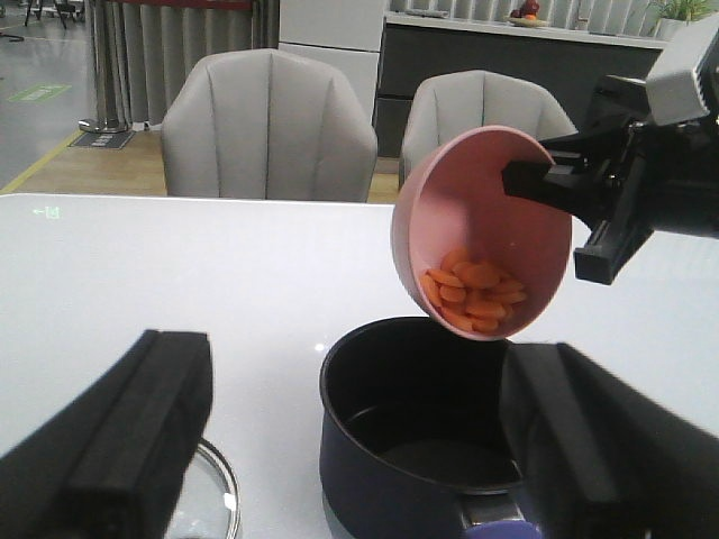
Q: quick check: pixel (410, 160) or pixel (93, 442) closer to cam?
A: Pixel (93, 442) is closest.
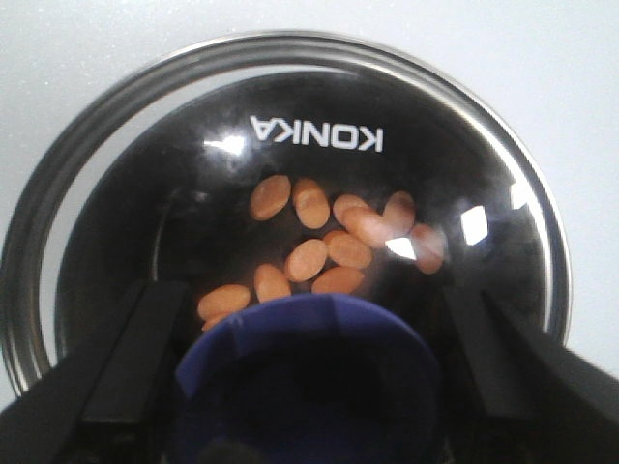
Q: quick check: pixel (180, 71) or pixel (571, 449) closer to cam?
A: Pixel (571, 449) is closest.
